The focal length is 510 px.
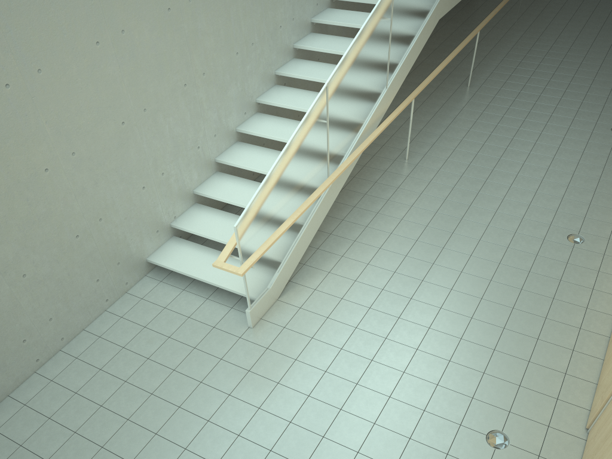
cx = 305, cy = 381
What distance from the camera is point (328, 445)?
4.22 meters

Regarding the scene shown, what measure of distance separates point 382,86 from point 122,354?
4.21 meters

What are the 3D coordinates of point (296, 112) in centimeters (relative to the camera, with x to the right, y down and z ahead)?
(-13, -386, 728)

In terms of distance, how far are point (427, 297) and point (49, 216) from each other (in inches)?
144

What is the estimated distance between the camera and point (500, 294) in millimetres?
5281

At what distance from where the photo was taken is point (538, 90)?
8333 mm

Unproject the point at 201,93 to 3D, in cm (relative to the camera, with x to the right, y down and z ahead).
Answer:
(-113, -313, 551)

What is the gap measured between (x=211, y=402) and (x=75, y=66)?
2.99 meters

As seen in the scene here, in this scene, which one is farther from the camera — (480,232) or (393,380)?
(480,232)

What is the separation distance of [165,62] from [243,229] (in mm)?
2050

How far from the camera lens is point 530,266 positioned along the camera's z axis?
5543 millimetres

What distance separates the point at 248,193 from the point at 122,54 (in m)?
1.82

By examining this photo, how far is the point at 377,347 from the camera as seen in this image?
489 centimetres

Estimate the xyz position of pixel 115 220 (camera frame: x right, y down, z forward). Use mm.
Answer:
(-1917, -1613, 5098)

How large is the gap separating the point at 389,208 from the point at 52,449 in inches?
185

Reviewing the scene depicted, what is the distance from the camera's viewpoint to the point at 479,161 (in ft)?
22.9

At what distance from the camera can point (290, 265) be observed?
17.7ft

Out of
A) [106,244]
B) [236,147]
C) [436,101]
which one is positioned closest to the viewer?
[106,244]

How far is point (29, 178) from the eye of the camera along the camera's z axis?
4.16m

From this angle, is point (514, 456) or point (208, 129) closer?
point (514, 456)

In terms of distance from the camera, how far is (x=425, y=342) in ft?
16.1

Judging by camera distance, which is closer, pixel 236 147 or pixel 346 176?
pixel 346 176

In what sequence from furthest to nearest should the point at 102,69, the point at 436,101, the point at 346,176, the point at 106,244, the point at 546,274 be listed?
1. the point at 436,101
2. the point at 346,176
3. the point at 546,274
4. the point at 106,244
5. the point at 102,69
